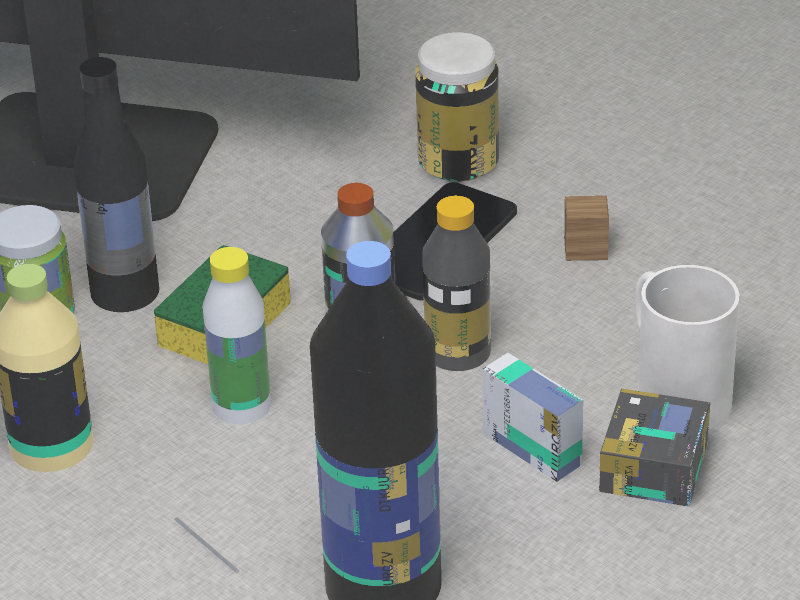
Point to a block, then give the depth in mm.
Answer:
(586, 228), 2212 mm

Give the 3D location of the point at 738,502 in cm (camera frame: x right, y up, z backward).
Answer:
(26.3, -15.8, -198.4)

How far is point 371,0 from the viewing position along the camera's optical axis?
2.590m

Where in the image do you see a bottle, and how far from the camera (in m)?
[236, 340], 2.021 m

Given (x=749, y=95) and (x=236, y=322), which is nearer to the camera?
(x=236, y=322)

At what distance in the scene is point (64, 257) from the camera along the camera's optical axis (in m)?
2.146

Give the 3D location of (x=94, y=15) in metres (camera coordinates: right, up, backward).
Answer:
(-0.272, 0.254, -2.273)

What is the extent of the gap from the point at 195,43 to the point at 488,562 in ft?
1.942

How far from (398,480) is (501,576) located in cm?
16.6

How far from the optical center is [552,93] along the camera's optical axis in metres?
2.446

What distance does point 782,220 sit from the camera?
227.4 cm

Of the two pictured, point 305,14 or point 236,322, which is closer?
point 236,322

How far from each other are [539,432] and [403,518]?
0.668ft

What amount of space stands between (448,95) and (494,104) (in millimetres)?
51

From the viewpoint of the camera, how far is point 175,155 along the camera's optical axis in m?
2.364

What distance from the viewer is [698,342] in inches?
78.46

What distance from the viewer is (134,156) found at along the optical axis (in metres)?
2.118

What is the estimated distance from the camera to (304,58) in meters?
2.246

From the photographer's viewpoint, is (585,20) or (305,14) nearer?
(305,14)
